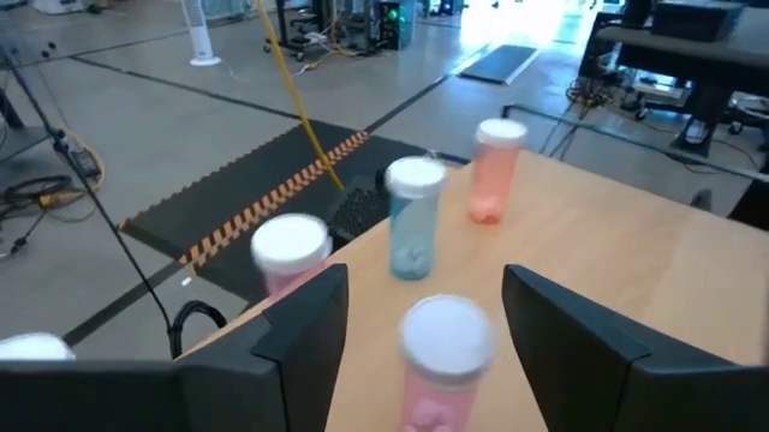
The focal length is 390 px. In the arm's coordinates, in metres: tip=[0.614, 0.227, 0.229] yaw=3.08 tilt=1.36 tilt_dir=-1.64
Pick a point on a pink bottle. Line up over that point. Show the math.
Pink bottle: at (439, 367)
Spot straight below the gripper: (421, 312)
Error right in the picture ~ 0.003 m
Error up in the picture ~ -0.018 m
Picture right, in the arm's axes = (cos(yaw), sin(yaw)) = (cos(3.08), sin(3.08)) = (-0.998, 0.062)
Picture up, in the arm's axes = (-sin(yaw), cos(yaw)) = (-0.062, -0.998)
Move = error right * picture right + error up * picture up = 0.003 * (-0.998, 0.062) + (-0.018) * (-0.062, -0.998) = (-0.002, 0.018) m
New position = tip + move = (0.614, 0.227) + (-0.002, 0.018) = (0.612, 0.245) m
Distance to move = sqrt((-0.002)**2 + 0.018**2) = 0.018 m
Lined up already (within 0.02 m)? 0.018 < 0.02, so yes
